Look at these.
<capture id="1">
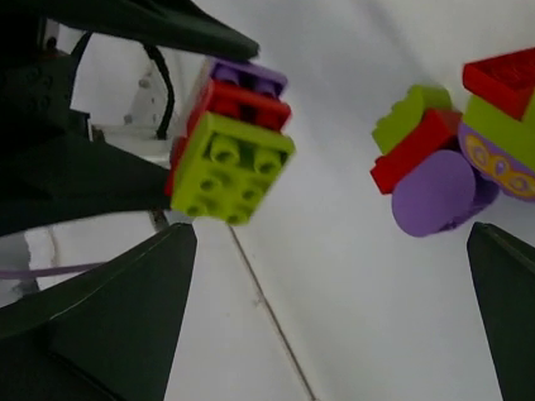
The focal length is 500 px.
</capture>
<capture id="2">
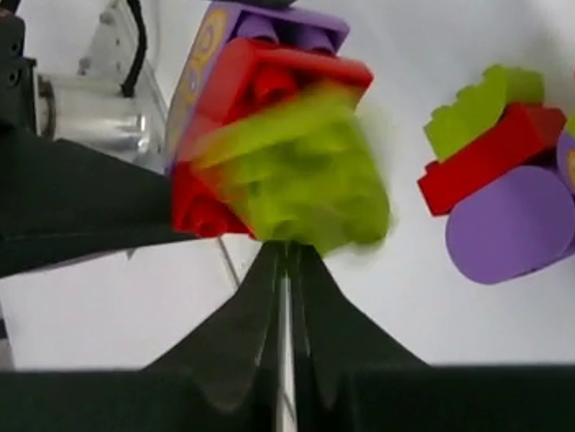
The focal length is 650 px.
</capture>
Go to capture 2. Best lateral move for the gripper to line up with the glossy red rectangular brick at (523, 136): right.
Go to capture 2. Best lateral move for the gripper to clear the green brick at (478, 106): left.
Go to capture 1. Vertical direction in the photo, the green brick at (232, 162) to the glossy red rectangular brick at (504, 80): up.
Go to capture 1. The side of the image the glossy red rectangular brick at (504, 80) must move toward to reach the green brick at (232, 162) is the left.
